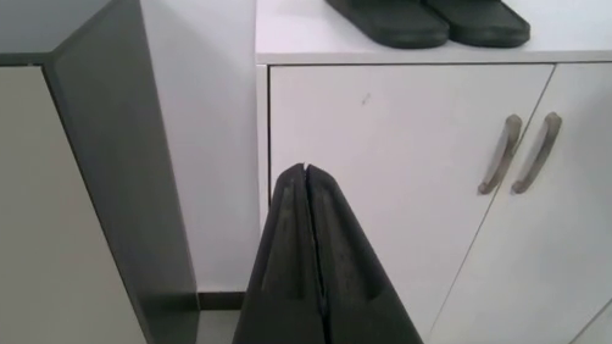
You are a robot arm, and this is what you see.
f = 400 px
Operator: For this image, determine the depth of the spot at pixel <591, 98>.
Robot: Roughly 35.0 cm.
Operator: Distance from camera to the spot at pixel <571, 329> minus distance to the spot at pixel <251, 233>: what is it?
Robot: Roughly -17.3 cm.
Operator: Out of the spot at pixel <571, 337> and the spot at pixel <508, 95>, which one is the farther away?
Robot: The spot at pixel <571, 337>.
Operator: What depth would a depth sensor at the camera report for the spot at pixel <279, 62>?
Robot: Roughly 30.7 cm.
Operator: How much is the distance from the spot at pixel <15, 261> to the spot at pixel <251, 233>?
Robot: Roughly 40.6 cm.
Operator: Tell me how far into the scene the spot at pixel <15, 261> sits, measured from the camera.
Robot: Roughly 41.3 cm.
